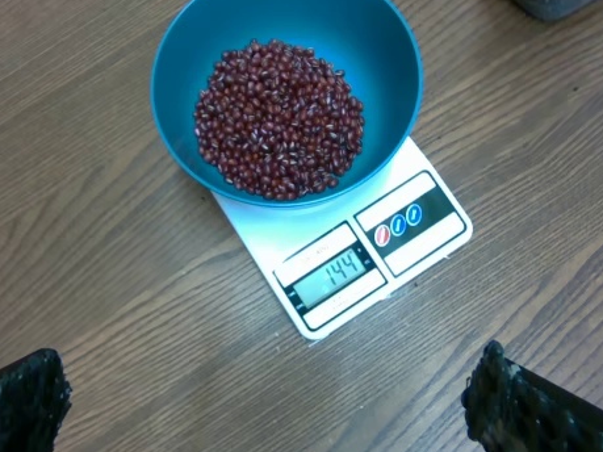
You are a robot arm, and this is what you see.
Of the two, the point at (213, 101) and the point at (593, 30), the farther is the point at (593, 30).
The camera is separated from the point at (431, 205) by 32.8cm.
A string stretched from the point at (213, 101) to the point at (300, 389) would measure 22.0cm.
